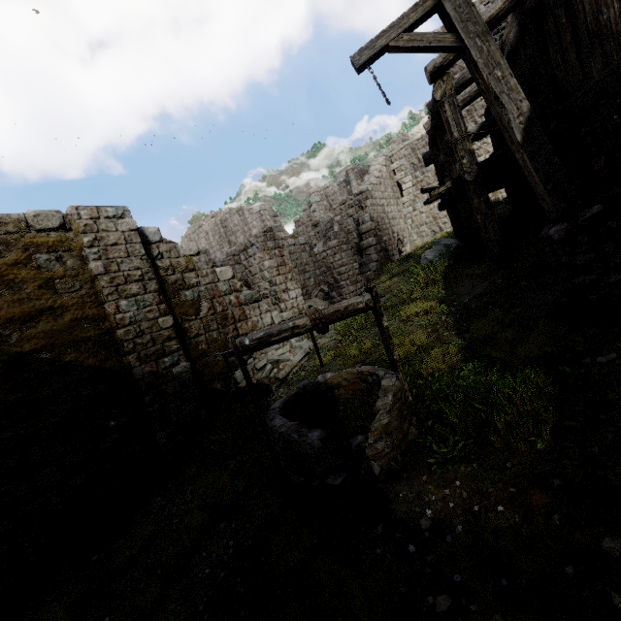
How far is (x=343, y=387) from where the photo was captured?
519cm

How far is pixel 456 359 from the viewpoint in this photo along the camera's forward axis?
4.99m

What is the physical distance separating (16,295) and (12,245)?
1.08 m

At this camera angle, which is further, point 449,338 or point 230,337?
point 449,338

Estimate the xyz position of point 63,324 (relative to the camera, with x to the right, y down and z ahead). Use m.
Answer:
(-5.42, 0.31, 6.81)

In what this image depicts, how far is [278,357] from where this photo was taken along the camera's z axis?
9727mm

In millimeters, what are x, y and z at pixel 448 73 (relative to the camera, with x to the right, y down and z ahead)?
(3375, -5790, 7578)

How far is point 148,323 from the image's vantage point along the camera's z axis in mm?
7836

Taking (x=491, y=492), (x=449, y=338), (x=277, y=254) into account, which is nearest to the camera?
(x=491, y=492)

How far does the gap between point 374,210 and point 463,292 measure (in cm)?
1296

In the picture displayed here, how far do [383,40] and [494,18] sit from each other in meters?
5.03

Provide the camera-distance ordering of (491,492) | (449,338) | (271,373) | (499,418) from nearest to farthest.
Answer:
(491,492) < (499,418) < (449,338) < (271,373)

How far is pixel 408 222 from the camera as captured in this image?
75.2 feet

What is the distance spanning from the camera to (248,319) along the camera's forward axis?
10.6 m

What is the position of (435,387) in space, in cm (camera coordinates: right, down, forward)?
(181, 112, 450)

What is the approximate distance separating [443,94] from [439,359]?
6826 mm

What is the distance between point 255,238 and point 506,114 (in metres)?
8.57

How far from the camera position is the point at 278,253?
11836mm

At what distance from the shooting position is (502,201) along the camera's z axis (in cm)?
1827

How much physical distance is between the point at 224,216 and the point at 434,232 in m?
17.7

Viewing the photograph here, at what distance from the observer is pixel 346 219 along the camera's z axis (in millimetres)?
20344

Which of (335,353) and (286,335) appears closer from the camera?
(286,335)
